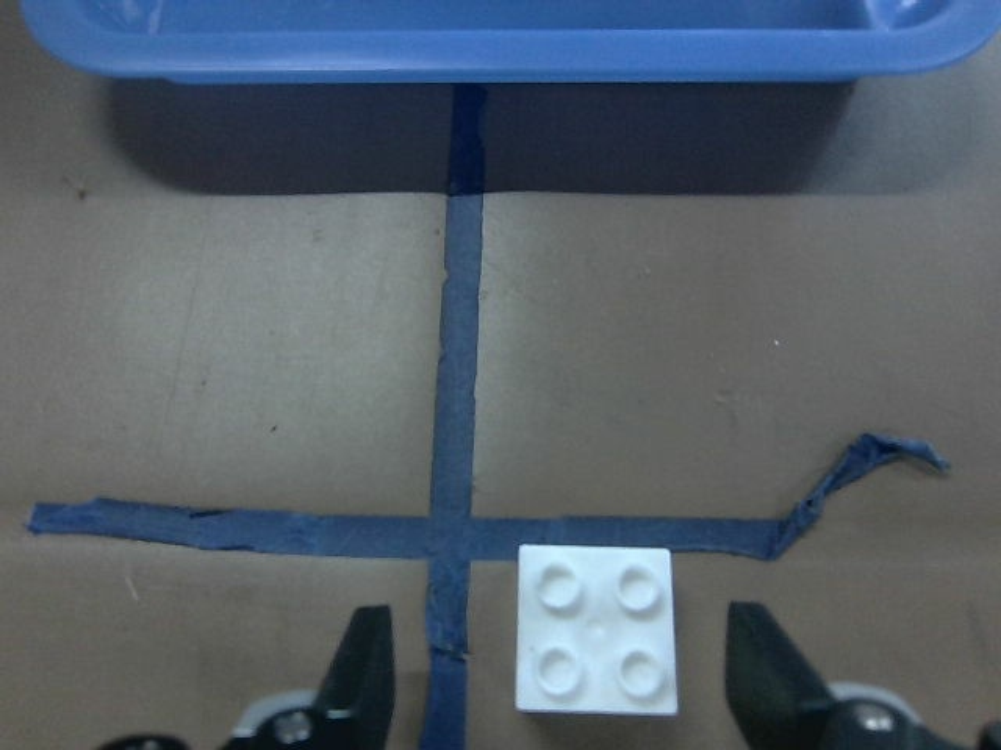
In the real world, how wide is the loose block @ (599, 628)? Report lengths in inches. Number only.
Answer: 1.3
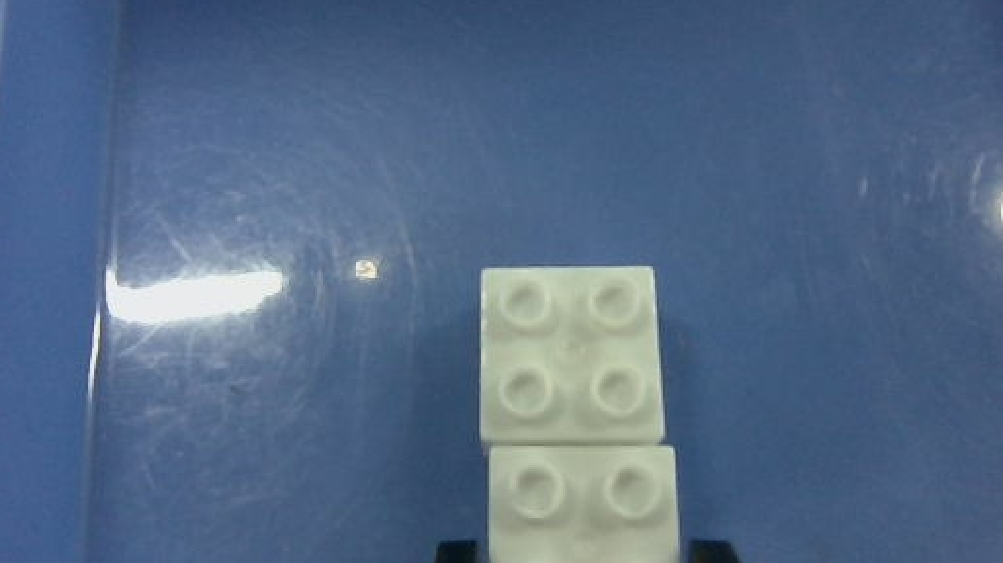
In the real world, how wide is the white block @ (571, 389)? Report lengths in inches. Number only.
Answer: 1.3
